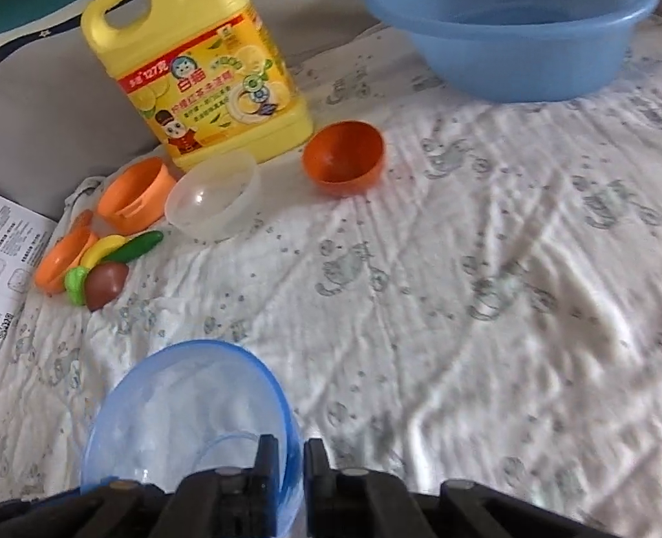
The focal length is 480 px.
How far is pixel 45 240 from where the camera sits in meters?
0.658

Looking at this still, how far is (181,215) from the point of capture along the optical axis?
1.331 feet

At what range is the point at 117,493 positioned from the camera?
3.09 inches

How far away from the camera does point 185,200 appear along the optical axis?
416mm

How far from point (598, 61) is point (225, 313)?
0.354m

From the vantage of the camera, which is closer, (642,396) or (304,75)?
(642,396)

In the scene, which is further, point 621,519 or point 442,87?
point 442,87

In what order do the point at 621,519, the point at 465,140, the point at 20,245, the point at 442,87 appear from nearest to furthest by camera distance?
the point at 621,519
the point at 465,140
the point at 442,87
the point at 20,245

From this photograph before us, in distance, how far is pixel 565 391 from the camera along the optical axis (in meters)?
0.214

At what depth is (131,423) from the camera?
16.7cm

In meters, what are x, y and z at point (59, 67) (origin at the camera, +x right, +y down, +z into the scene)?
(-0.343, -0.276, 0.516)

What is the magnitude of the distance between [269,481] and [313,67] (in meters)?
0.490

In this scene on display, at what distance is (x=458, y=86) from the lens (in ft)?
1.325

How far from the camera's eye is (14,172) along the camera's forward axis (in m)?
0.629

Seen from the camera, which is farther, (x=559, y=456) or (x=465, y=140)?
(x=465, y=140)

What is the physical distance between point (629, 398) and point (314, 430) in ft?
0.557

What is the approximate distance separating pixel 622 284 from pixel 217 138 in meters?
0.365

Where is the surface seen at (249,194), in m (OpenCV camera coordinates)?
(-0.064, -0.060, 0.379)

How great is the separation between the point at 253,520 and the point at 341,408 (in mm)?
172

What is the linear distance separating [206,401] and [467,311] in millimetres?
162

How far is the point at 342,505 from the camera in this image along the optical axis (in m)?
0.091

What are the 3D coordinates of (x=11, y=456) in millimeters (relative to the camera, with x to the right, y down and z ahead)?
(-294, 165, 345)

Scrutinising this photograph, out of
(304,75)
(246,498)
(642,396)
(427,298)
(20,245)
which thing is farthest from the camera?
(20,245)
